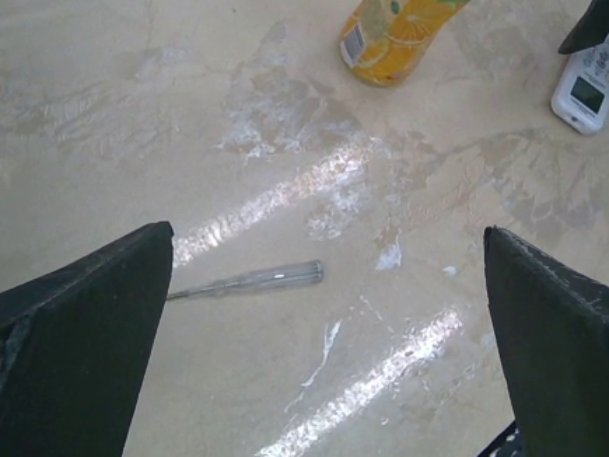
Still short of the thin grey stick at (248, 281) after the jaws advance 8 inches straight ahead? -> no
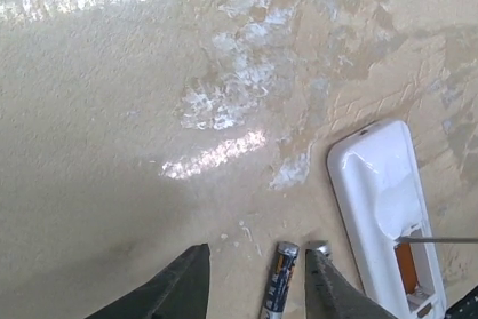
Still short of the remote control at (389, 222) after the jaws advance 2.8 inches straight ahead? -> no
